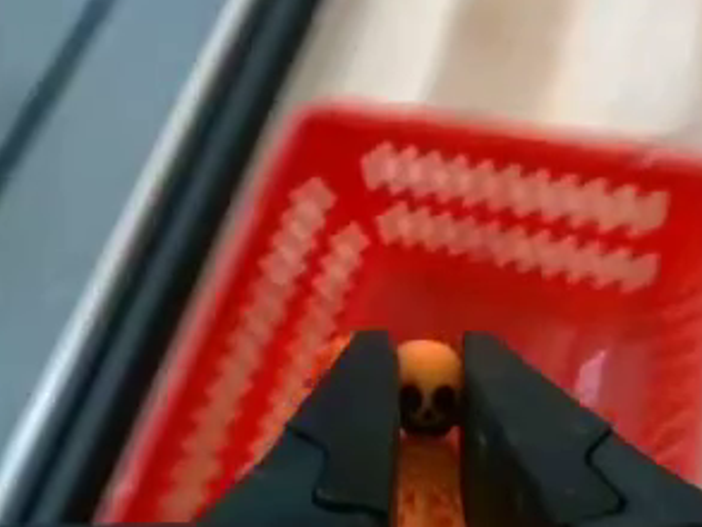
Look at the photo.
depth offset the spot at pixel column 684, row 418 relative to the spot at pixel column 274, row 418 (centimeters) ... -6
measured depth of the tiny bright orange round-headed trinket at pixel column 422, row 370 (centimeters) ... 10
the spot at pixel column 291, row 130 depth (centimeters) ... 20
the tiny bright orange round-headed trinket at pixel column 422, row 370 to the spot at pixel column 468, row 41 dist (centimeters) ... 20
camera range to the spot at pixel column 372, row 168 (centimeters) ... 21
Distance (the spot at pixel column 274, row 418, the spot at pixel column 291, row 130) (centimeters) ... 8
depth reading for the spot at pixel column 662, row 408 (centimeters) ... 17
